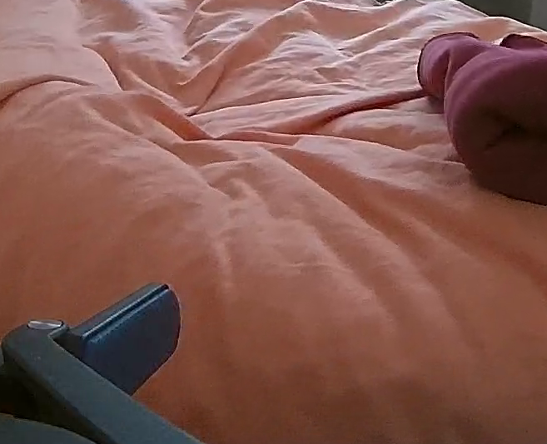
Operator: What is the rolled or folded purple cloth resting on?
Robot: The orange bedding
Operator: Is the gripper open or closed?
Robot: Can't tell, only one finger is clearly visible
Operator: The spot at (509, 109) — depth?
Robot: 273 millimeters
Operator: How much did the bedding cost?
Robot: The photo can't show what the bedding cost.
